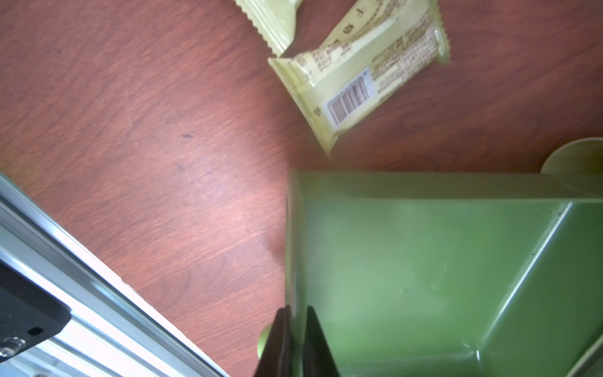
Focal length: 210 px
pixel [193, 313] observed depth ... 183 millimetres
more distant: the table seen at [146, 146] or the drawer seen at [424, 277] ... the drawer
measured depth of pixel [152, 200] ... 135 millimetres
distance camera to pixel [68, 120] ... 111 millimetres
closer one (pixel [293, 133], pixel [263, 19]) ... pixel [263, 19]
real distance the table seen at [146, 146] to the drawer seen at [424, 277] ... 216 millimetres
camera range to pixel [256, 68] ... 111 millimetres
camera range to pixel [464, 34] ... 117 millimetres
